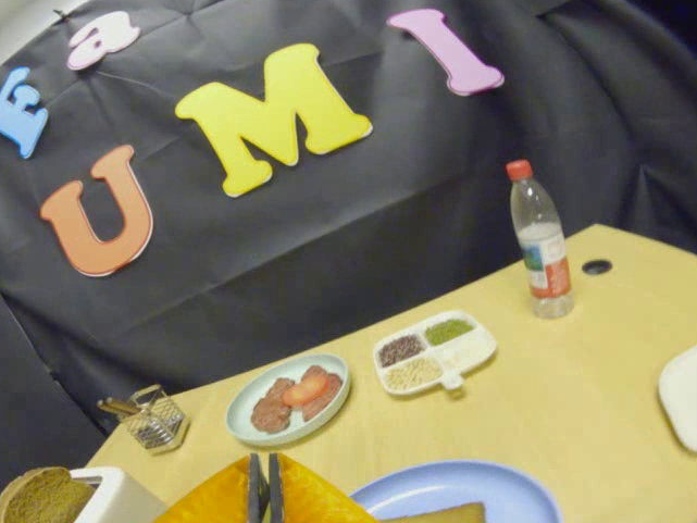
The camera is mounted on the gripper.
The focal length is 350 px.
Who is nearer to the camera, the coarse brown bread slice at pixel (41, 508) or the pale round plate at pixel (288, 399)? Answer: The coarse brown bread slice
How far is it from the smooth blue plate at pixel (498, 502) over to the white divided tray at pixel (436, 351) (centimeters)? Round it. Answer: Around 29 centimetres
Distance of the white divided tray at pixel (436, 351) from the lens (centimeters)? Round it. Answer: Around 47 centimetres
Is point (127, 456) more in the foreground than the smooth blue plate at pixel (498, 502)? Return a boolean. Answer: False
